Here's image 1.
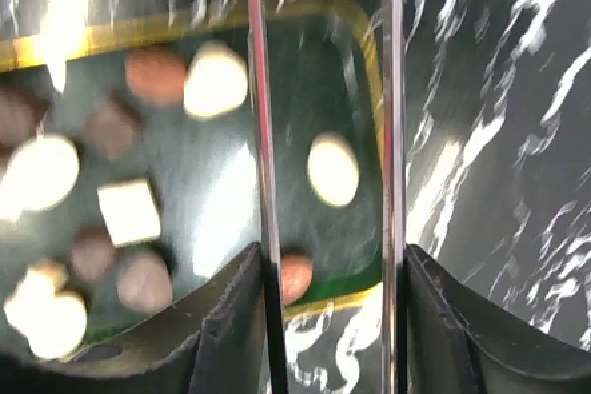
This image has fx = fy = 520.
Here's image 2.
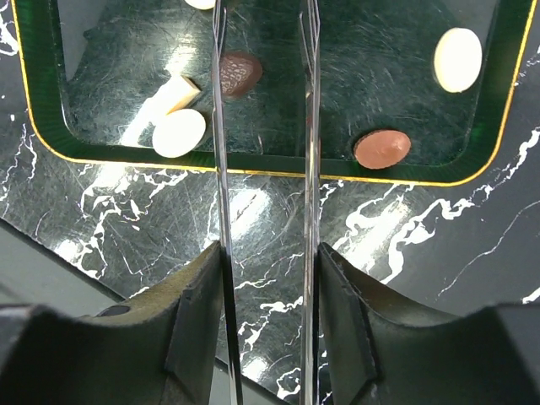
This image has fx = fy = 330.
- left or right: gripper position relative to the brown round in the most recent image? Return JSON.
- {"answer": "left"}
